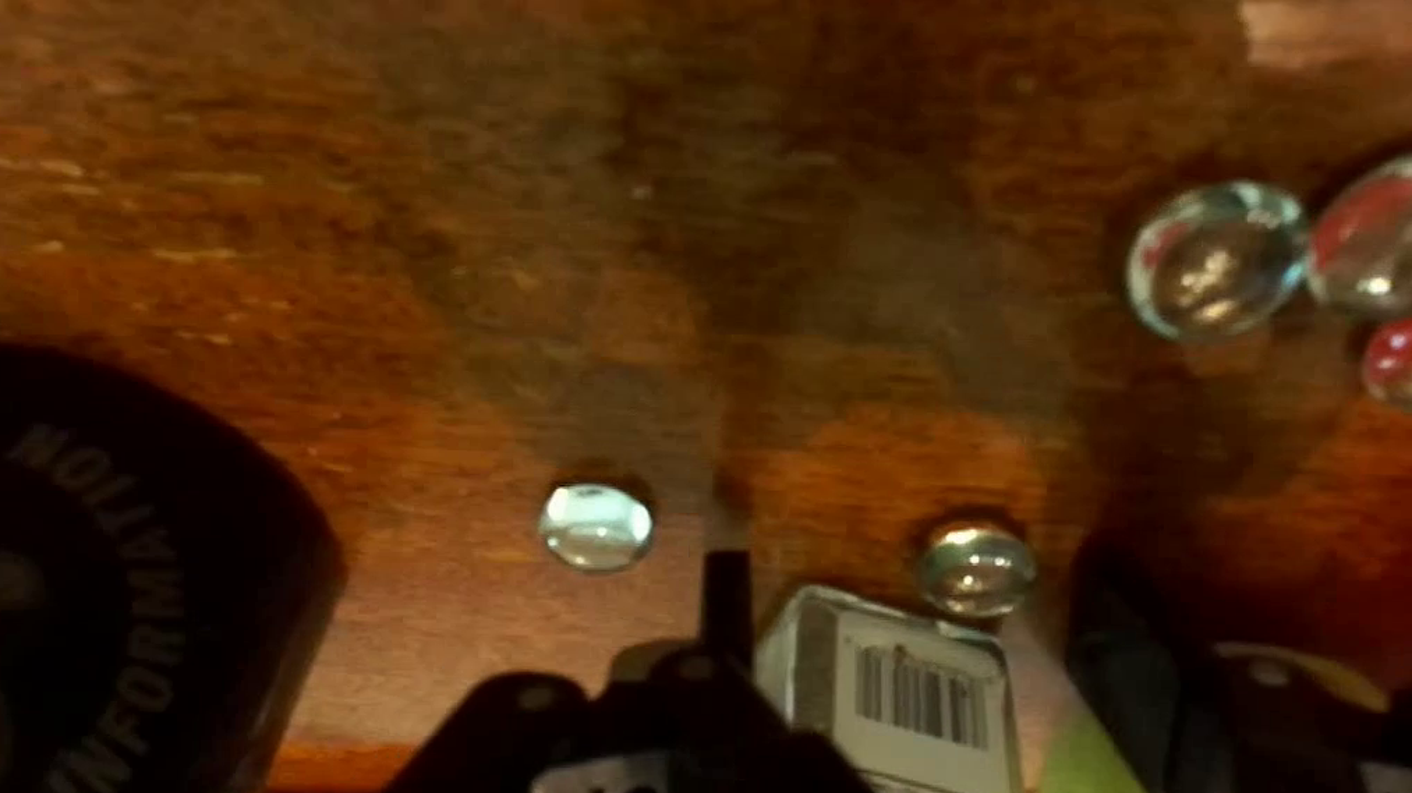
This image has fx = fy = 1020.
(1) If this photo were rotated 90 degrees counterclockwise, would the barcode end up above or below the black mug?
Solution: above
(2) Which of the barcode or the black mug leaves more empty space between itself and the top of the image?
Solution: the barcode
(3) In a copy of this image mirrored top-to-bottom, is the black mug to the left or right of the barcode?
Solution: left
